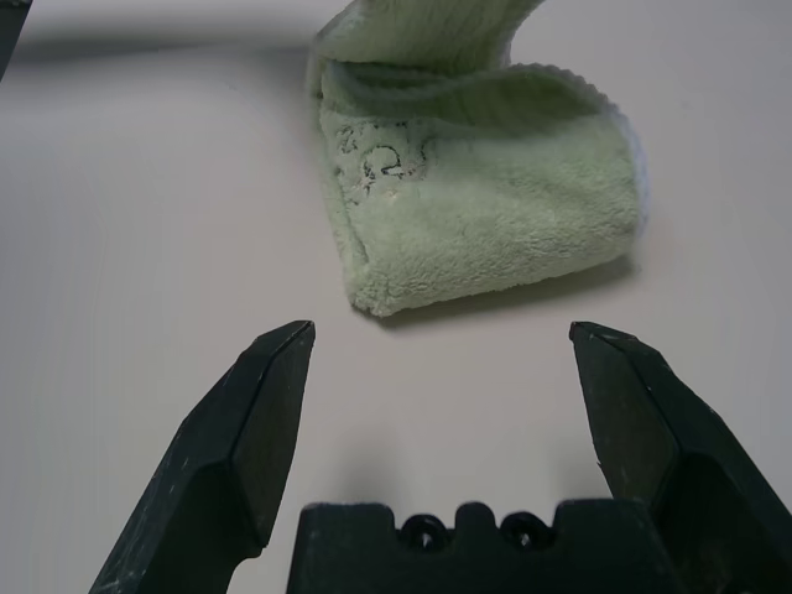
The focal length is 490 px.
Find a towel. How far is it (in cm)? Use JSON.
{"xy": [479, 173], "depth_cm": 20.7}
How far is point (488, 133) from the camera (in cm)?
21.8
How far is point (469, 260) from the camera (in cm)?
19.7
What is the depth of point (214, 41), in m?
0.34
